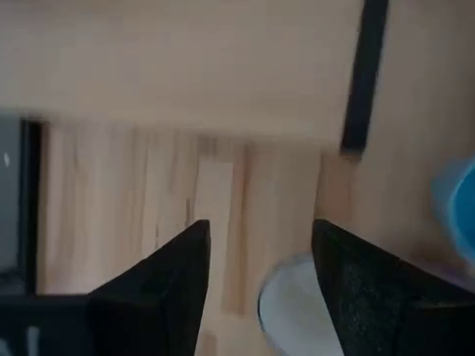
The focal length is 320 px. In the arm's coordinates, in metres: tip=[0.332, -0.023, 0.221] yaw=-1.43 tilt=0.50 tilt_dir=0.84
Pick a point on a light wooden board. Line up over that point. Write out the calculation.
Light wooden board: at (233, 67)
Spot straight below the gripper: (323, 206)
Gap right in the image ≈ -0.039 m
Gap up in the image ≈ 0.090 m
Image right, in the arm's axes = (cos(yaw), sin(yaw)) = (cos(-1.43), sin(-1.43)) = (0.140, -0.990)
Image up, in the arm's axes = (-sin(yaw), cos(yaw)) = (0.990, 0.140)
Move = gap right × image right + gap up × image up = -0.039 × (0.140, -0.990) + 0.090 × (0.990, 0.140) = (0.084, 0.051) m
New position = tip + move = (0.332, -0.023) + (0.084, 0.051) = (0.416, 0.028) m
Distance to move = √(0.084² + 0.051²) = 0.098 m
Lined up before moving (within 0.02 m)? 0.098 ≥ 0.02, so no
